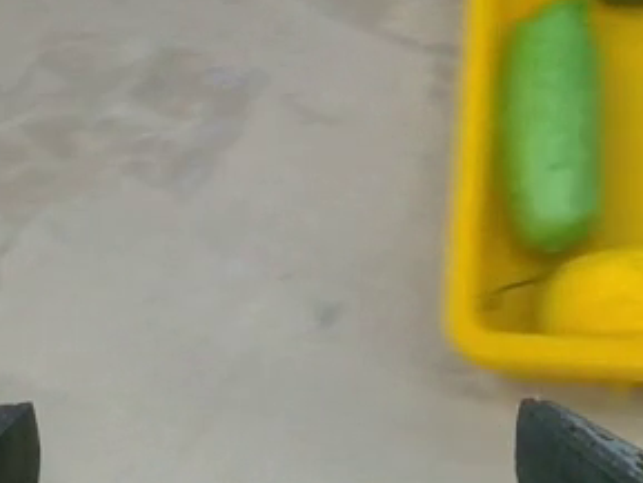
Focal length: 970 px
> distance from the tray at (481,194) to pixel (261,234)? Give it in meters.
Approximately 0.12 m.
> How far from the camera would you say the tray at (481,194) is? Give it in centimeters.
38 cm or so.
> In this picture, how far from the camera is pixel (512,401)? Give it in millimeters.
Approximately 398 mm.
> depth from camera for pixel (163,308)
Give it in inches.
Somewhere near 18 in.
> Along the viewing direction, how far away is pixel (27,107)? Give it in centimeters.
The camera is 52 cm from pixel (27,107).
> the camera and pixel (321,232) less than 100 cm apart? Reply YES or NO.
YES
